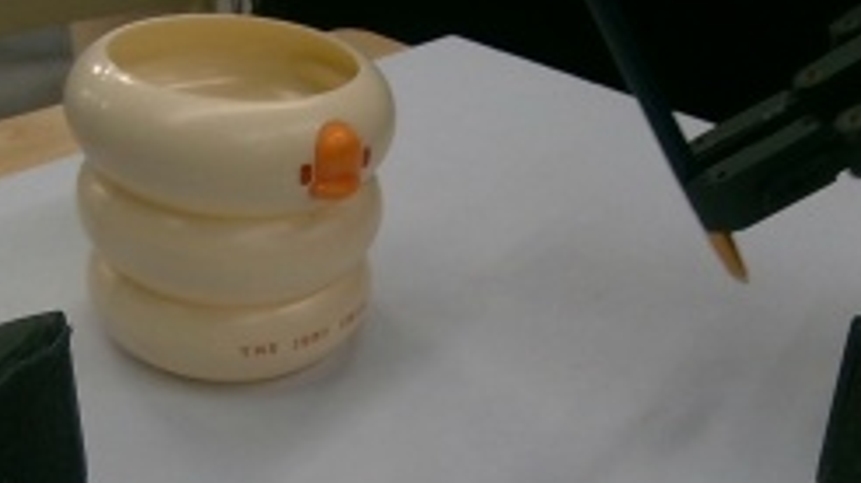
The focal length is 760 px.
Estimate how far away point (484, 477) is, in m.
0.244
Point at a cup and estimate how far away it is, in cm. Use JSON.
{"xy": [225, 190], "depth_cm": 21.4}
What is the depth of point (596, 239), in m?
0.374
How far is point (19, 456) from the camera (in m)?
0.080
